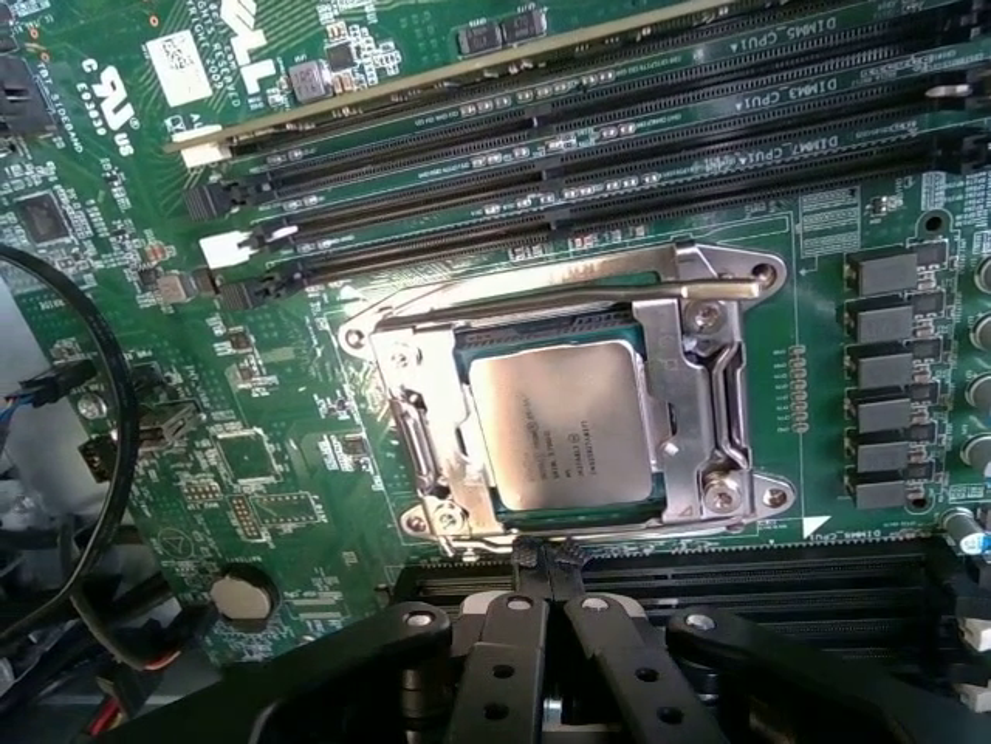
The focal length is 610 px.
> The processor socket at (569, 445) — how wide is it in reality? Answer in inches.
1.5 inches
